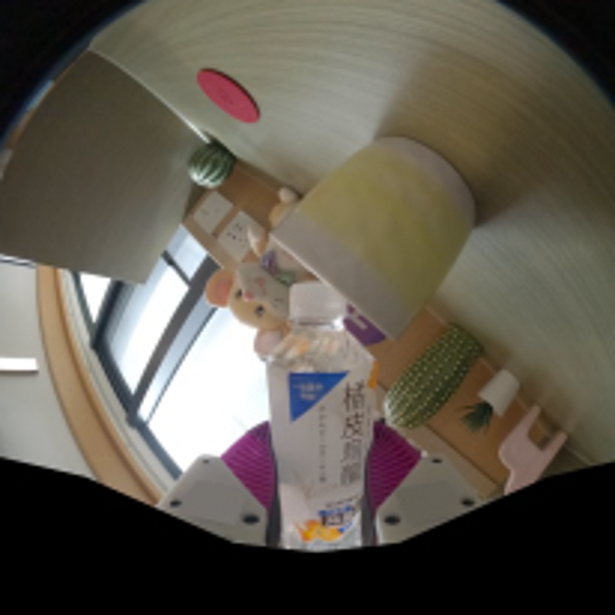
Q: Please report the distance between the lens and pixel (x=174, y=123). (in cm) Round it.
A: Estimated at 37 centimeters.
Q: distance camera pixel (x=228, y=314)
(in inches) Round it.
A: Maybe 51 inches.
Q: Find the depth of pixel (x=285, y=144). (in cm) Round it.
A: Close to 23 centimeters.
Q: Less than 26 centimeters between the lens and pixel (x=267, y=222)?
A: No.
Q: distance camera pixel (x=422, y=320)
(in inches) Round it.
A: Somewhere near 17 inches.
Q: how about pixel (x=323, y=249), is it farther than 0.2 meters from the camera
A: No.
